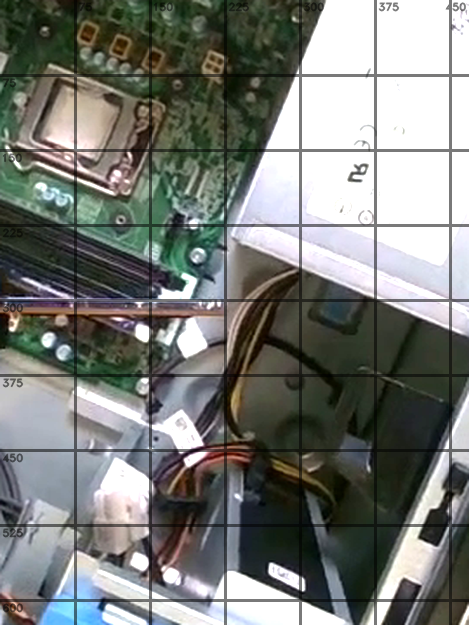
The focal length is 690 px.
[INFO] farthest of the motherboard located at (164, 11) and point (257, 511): The motherboard located at (164, 11).
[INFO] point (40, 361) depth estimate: 37 centimetres.
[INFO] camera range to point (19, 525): 32 centimetres.
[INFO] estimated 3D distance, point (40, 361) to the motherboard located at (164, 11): 19 centimetres.
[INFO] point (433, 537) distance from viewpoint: 20 centimetres.
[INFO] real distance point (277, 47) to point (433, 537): 24 centimetres.
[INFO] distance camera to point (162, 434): 36 centimetres.
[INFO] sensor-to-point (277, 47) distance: 34 centimetres.
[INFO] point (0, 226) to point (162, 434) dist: 14 centimetres.
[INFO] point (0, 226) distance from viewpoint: 34 centimetres.
